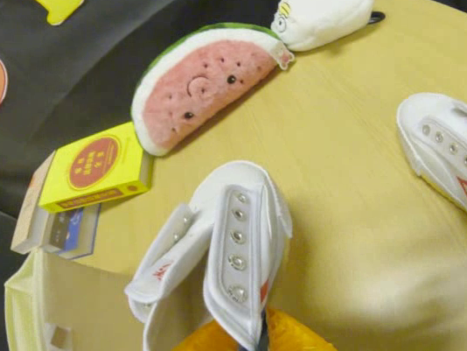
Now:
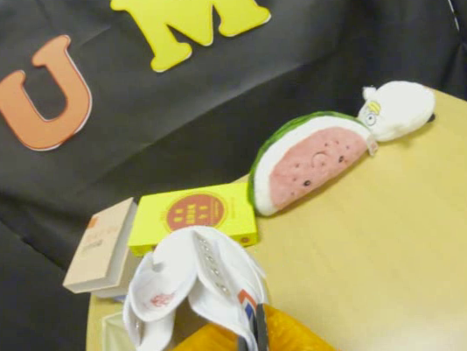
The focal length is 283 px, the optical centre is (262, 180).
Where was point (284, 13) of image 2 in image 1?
out of view
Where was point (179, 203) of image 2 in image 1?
[83, 152]
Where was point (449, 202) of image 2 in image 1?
[374, 139]
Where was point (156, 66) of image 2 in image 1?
[53, 20]
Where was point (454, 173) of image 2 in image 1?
[394, 94]
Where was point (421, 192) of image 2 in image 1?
[336, 120]
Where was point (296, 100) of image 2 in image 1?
[210, 16]
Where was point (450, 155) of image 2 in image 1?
[396, 67]
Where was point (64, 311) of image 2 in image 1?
hidden
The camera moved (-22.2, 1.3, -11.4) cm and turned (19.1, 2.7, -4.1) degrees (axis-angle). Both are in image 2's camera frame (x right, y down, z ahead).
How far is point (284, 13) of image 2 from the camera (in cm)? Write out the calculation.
In image 1: out of view, so can't triangulate
Estimated depth ≈ 63.1 cm
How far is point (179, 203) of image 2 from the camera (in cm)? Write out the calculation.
In image 1: (83, 152)
Lens distortion: too large to triangulate
Estimated depth ≈ 59.6 cm
